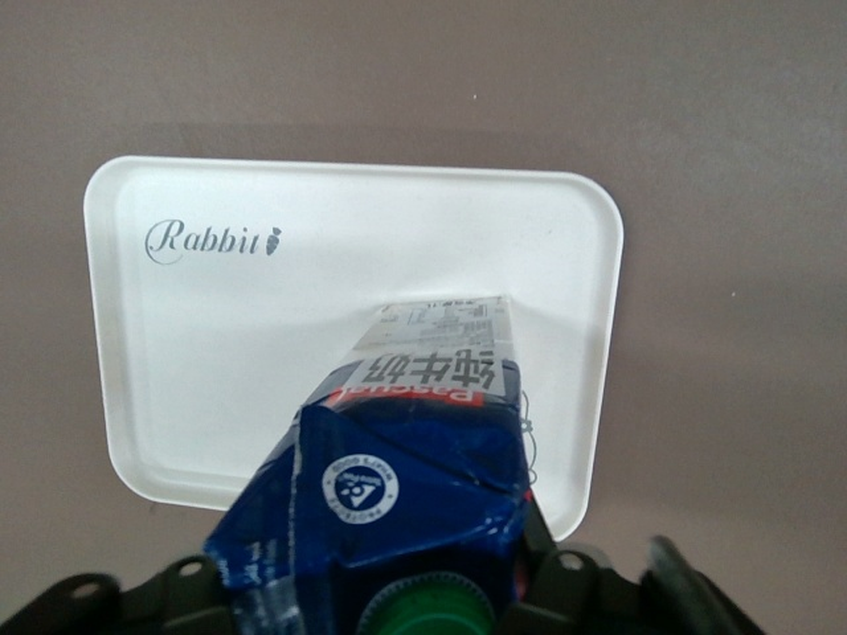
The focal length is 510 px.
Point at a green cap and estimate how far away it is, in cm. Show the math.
Pixel: (440, 602)
Endpoints: (369, 603), (489, 603)
Apparent size = 489 - 369 = 120 px
Physical size ~ 2.6 cm
Depth = focal length * physical size / apparent size = 510 * 2.6 / 120 = 11.1 cm
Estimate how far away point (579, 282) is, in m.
0.28
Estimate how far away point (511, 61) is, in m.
0.26
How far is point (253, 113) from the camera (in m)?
0.28
